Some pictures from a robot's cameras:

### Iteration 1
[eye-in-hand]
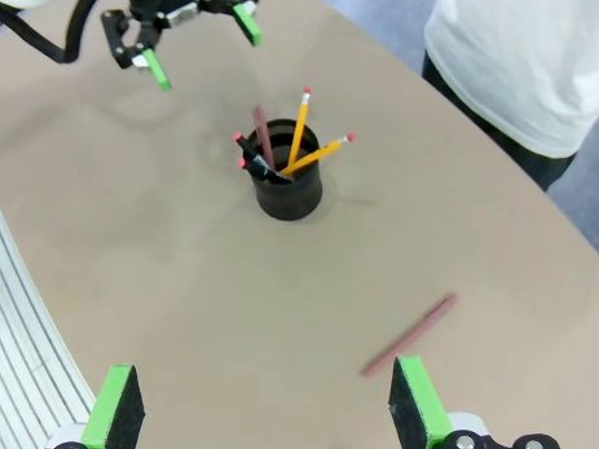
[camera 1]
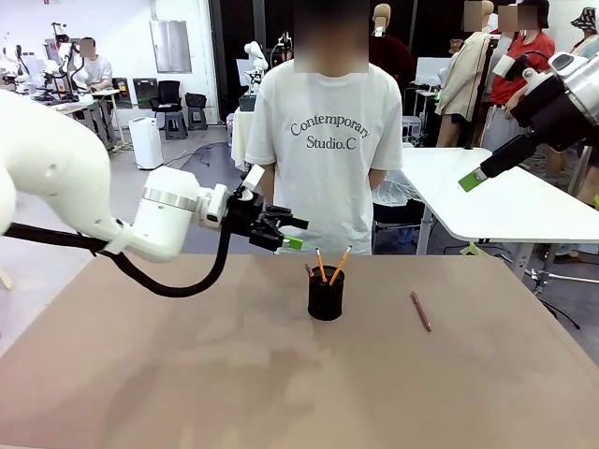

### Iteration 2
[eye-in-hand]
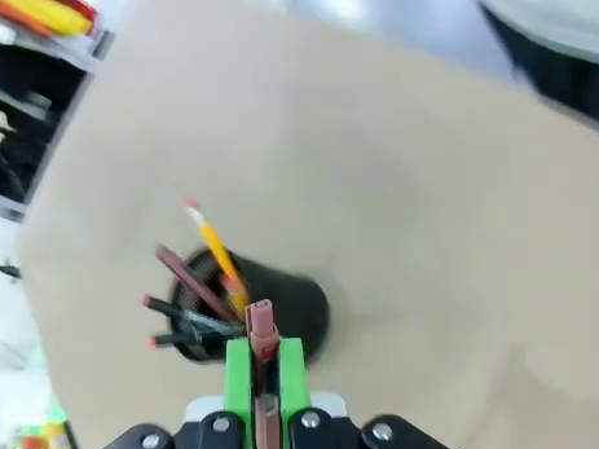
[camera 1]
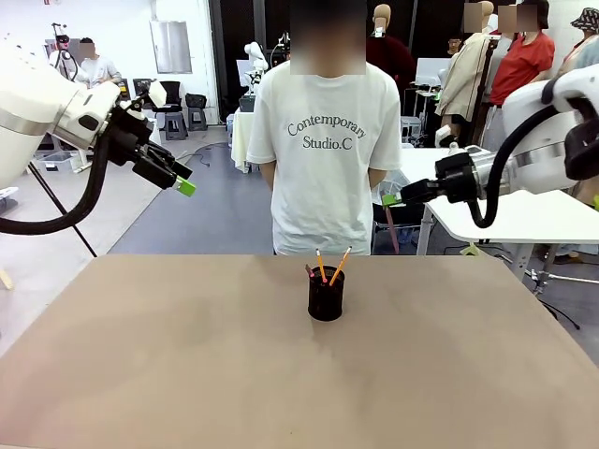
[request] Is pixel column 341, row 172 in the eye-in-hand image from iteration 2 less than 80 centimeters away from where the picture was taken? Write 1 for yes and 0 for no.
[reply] 1

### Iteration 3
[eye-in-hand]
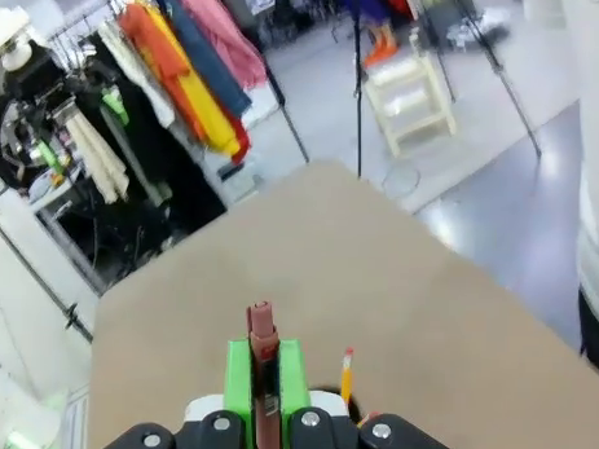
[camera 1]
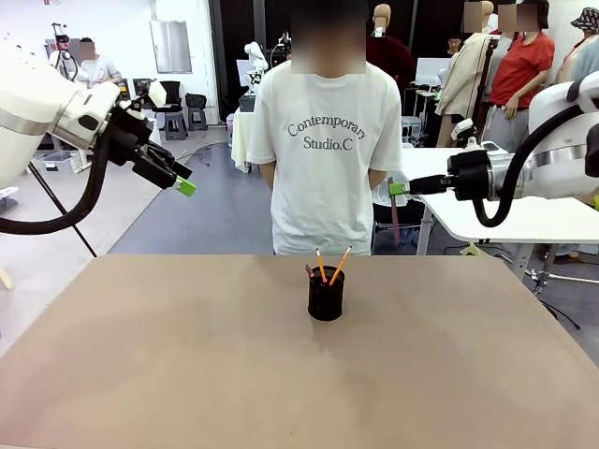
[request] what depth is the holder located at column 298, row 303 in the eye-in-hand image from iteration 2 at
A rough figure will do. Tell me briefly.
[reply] Close to 34 centimeters.
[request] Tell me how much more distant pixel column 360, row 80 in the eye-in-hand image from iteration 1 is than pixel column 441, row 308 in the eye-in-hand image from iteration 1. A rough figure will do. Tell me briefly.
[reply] Roughly 13 centimeters farther from the camera.
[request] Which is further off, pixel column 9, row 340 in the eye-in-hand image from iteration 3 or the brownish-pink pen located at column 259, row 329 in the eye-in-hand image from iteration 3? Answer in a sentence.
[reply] I think pixel column 9, row 340 in the eye-in-hand image from iteration 3.
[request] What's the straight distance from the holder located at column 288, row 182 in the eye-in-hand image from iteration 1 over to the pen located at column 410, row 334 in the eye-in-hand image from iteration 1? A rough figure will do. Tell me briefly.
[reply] Around 22 centimeters.
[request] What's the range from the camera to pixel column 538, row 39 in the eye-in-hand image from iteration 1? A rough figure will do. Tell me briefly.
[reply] Around 54 centimeters.
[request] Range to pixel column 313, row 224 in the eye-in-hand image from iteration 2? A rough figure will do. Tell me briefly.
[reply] Close to 41 centimeters.
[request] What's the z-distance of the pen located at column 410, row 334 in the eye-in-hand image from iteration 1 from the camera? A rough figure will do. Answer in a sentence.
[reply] The camera is 51 centimeters from the pen located at column 410, row 334 in the eye-in-hand image from iteration 1.
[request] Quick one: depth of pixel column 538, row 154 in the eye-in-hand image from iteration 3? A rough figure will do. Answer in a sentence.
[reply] It's 225 centimeters away.
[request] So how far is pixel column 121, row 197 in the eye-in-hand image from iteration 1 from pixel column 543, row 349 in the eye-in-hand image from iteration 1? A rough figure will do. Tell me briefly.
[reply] Around 57 centimeters, point to point.
